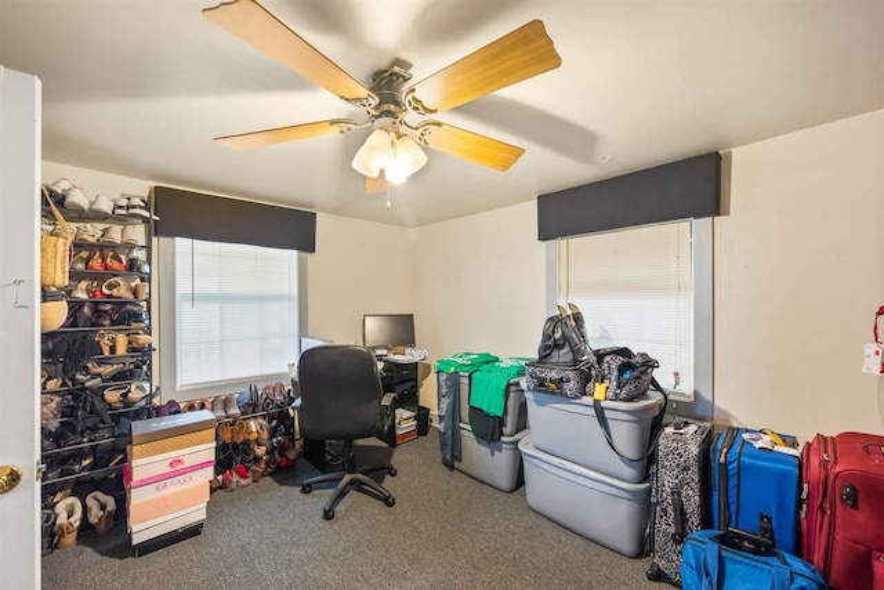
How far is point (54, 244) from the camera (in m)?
0.968
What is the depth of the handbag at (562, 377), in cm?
220.1
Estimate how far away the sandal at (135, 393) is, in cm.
233.3
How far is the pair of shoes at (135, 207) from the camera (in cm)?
249.4
